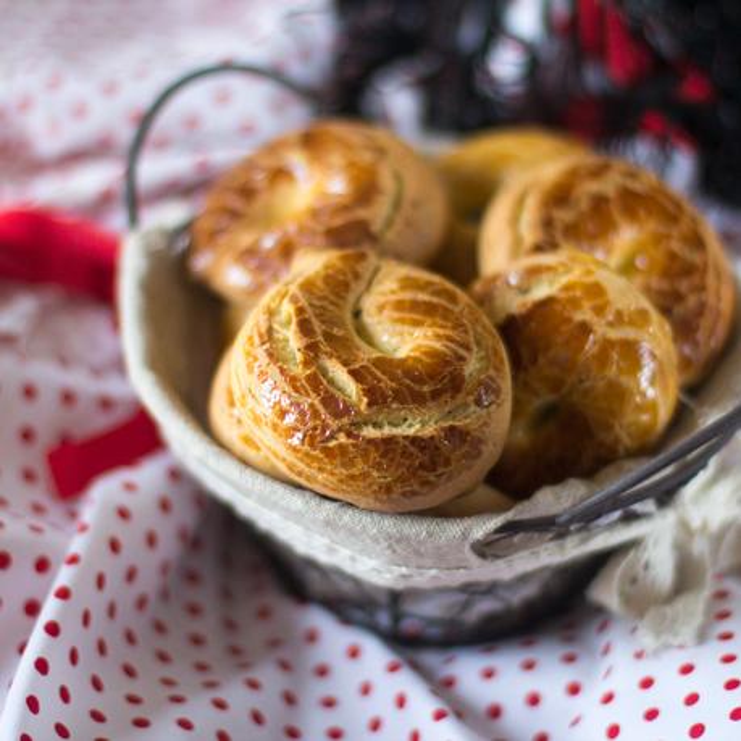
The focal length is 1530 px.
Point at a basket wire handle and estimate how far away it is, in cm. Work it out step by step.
Position in the image: (170, 92)
Edge pixels: (126, 163), (273, 70)
Apparent size = sqrt((273 - 126)^2 + (163 - 70)^2) = 174 px
Physical size: about 6.1 cm
Depth = focal length * physical size / apparent size = 1530 * 6.1 / 174 = 53.6 cm
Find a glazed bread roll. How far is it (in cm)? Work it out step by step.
Position in the image: (365, 383)
Edge pixels: (226, 357), (507, 412)
Apparent size = sqrt((507 - 226)^2 + (412 - 357)^2) = 286 px
Physical size: about 7.9 cm
Depth = focal length * physical size / apparent size = 1530 * 7.9 / 286 = 42.3 cm
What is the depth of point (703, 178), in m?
0.632
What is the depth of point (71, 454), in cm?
50.8
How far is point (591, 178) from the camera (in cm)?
49.2
